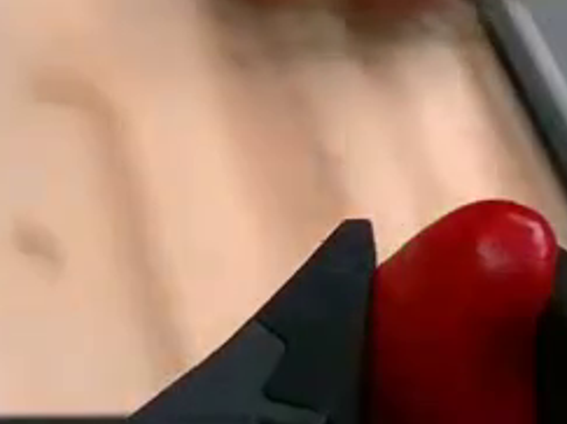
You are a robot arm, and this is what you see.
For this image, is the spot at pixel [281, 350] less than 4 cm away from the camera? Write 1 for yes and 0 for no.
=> 0
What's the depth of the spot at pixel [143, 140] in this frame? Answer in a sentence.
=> The range from the camera to the spot at pixel [143, 140] is 38.2 cm.
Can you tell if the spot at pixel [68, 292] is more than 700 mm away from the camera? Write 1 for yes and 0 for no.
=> 0
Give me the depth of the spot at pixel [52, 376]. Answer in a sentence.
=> From the lens, the spot at pixel [52, 376] is about 33.1 cm away.
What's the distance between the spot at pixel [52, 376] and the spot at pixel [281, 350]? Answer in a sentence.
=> The 3D distance between the spot at pixel [52, 376] and the spot at pixel [281, 350] comes to 28.1 cm.
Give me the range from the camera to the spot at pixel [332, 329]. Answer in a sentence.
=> From the viewpoint of this photo, the spot at pixel [332, 329] is 7.4 cm away.
